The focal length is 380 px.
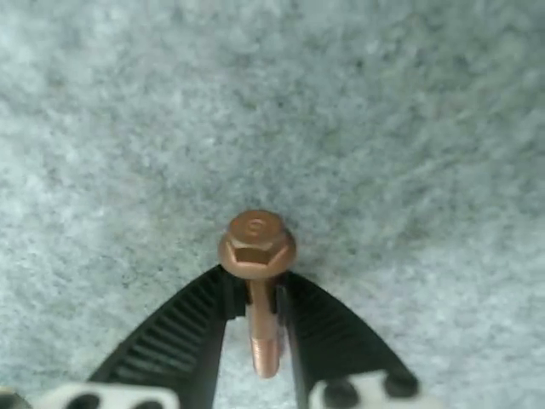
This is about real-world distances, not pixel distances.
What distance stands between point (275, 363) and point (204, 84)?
0.317 ft

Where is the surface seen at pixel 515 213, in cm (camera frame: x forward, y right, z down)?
(9.2, 5.8, 0.2)

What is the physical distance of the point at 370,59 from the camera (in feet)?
0.26

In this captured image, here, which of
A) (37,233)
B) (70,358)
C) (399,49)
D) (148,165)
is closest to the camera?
(399,49)

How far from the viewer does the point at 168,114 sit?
0.09m

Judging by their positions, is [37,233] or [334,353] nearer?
[334,353]

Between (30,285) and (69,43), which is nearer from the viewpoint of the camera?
(69,43)

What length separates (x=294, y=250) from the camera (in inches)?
4.12

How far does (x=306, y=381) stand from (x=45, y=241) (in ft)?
0.32

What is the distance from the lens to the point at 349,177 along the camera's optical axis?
0.09 m

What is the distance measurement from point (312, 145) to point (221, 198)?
0.097 feet

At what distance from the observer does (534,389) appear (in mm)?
127

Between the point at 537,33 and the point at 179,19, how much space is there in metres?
0.07

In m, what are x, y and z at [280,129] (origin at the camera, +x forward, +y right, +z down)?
(0.090, 0.002, -0.018)

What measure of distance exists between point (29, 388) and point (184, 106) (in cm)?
18.5

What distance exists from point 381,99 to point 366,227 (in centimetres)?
3.5

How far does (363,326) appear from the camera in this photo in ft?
0.31

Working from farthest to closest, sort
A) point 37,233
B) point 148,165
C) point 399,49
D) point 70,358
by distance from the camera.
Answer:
1. point 70,358
2. point 37,233
3. point 148,165
4. point 399,49

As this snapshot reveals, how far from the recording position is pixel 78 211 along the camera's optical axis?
0.12m

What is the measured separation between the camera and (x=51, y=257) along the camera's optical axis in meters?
0.13

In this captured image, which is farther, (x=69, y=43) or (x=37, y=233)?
(x=37, y=233)

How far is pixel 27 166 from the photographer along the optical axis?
110 millimetres

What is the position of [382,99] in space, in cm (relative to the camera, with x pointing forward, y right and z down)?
(8.2, 2.4, -2.2)
